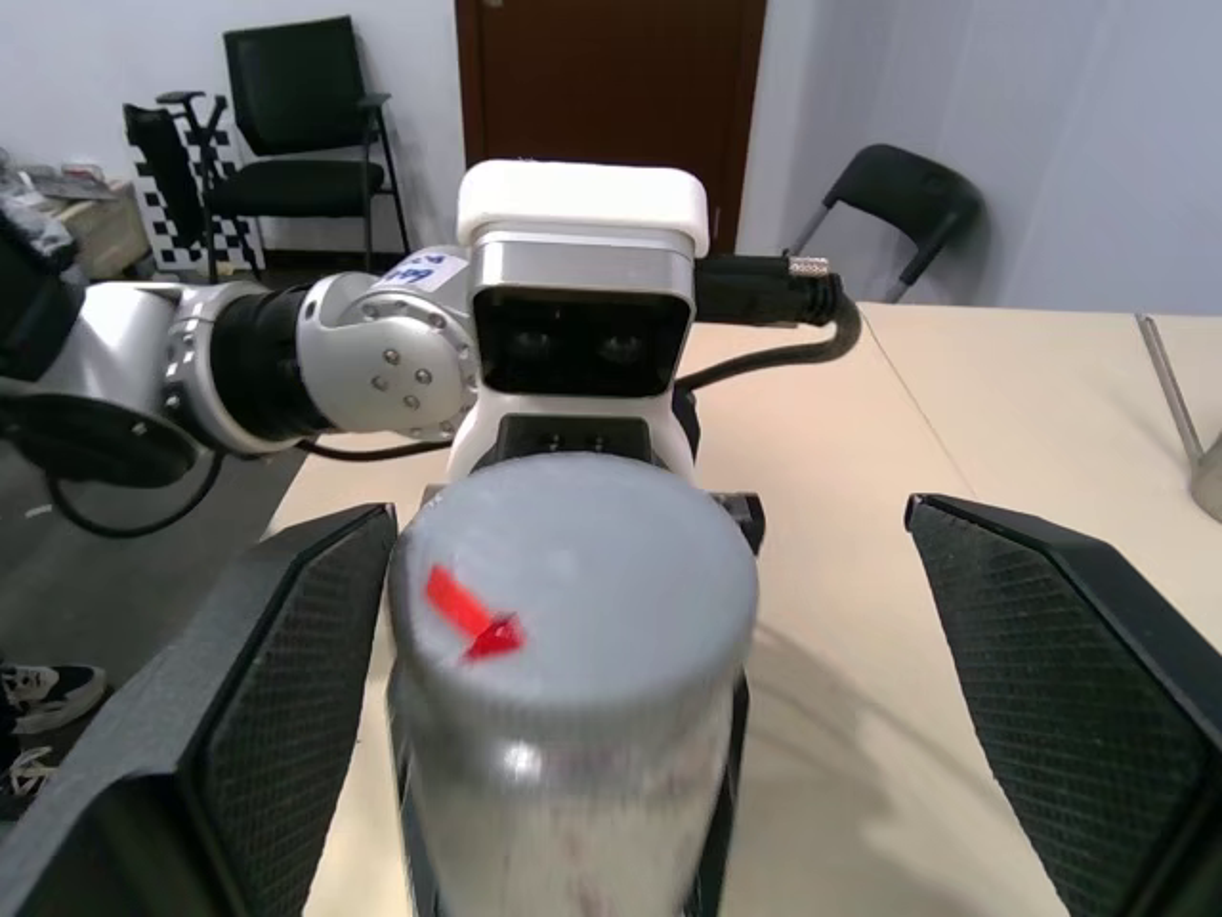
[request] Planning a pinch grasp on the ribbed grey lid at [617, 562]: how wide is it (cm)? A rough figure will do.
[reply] 5 cm
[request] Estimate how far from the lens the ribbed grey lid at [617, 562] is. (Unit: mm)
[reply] I'd say 96 mm.
